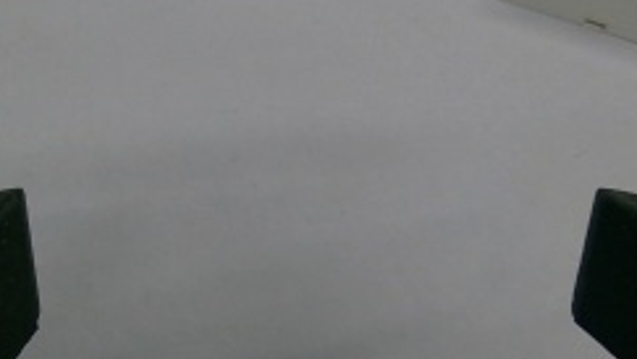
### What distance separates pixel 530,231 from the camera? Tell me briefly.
Its depth is about 166mm.

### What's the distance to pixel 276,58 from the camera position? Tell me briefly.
It's 172mm away.

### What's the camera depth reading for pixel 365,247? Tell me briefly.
Depth: 149mm.

